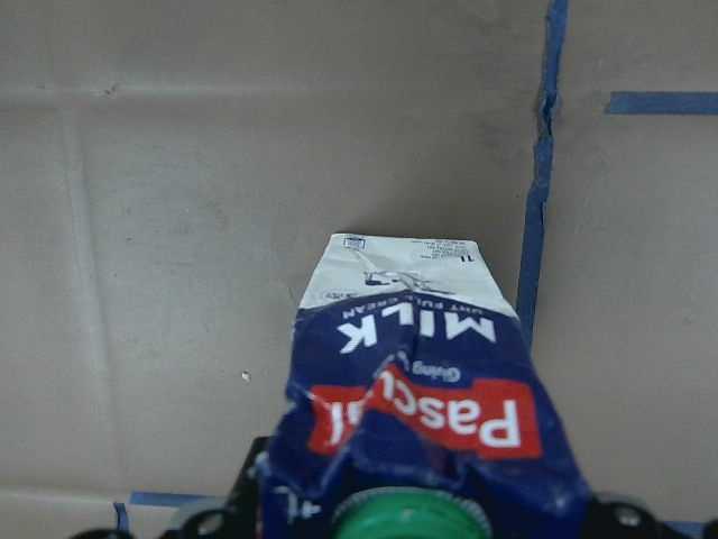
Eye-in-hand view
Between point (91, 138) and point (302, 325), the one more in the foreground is point (302, 325).
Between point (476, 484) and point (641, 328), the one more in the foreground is point (476, 484).
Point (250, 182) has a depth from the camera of 26.7 centimetres.
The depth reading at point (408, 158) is 25.9 centimetres.
